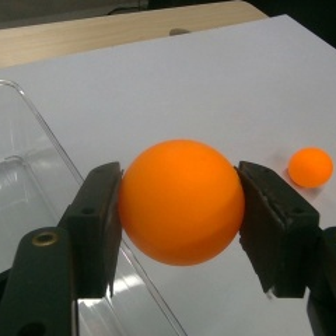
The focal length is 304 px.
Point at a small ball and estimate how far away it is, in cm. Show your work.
Location: (311, 167)
Endpoints: (310, 147), (310, 188)
Size in pixels = 188 - 147 = 41 px
True size ≈ 3.9 cm
Depth = focal length · true size / size in pixels = 304 · 3.9 / 41 = 28.9 cm
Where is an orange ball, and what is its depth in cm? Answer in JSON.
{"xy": [179, 202], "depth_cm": 7.5}
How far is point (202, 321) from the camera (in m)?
0.207
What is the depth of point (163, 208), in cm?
7.7
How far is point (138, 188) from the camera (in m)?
0.082
